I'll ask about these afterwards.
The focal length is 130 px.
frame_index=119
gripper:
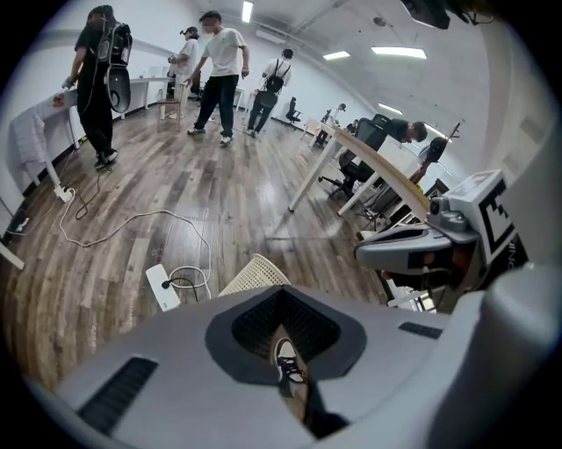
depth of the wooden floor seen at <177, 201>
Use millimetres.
Roughly 771 mm.
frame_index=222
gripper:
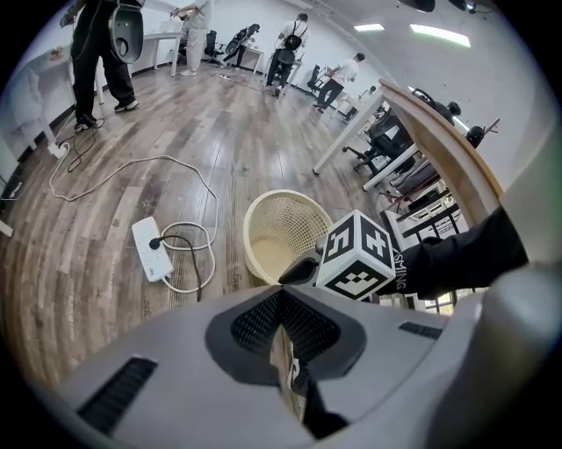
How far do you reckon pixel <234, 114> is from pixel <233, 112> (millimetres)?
Roughly 38 mm.
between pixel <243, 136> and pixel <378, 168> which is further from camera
Pixel <378, 168>.
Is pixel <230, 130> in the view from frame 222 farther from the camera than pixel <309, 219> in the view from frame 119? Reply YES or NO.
NO.
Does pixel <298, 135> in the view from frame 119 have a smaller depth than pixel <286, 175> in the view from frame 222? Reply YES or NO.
NO.
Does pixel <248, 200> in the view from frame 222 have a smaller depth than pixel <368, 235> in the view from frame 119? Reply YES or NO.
YES.
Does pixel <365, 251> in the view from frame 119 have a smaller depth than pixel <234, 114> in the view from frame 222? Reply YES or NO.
YES.
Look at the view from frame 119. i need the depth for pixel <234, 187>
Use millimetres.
Roughly 1097 mm.
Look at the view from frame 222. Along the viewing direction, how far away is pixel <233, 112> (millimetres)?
Roughly 957 mm.
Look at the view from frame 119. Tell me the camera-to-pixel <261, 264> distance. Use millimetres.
Roughly 525 mm.
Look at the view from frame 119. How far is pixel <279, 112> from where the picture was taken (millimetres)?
Roughly 4305 mm.
